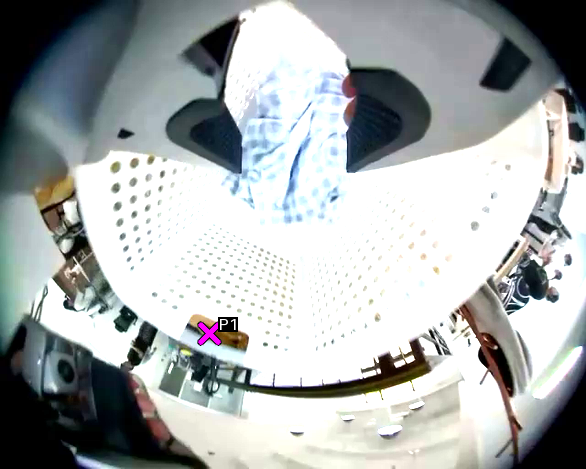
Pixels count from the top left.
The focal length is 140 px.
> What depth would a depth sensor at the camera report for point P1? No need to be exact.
It's roughly 0.55 m from the lens.
